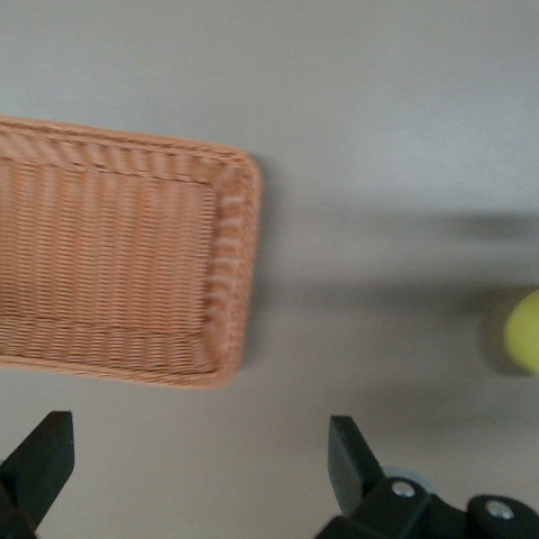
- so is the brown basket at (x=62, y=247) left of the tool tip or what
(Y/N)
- Y
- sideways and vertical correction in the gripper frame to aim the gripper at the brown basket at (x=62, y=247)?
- 17.3 cm to the left, 6.4 cm up
